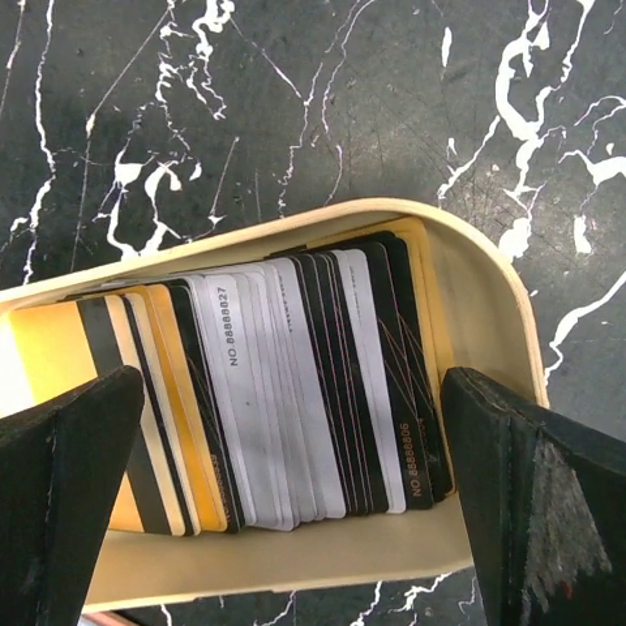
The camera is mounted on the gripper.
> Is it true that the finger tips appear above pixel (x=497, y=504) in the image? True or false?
True
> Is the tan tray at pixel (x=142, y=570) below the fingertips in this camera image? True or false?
True
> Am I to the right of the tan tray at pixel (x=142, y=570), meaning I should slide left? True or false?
True
